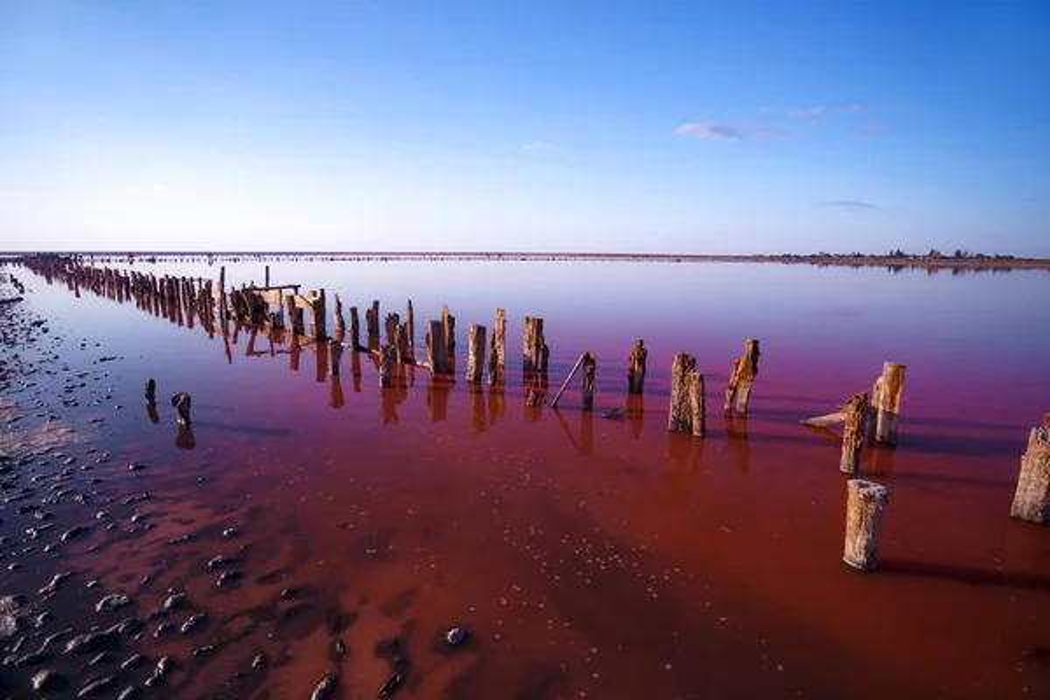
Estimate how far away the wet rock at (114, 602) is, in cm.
522.3
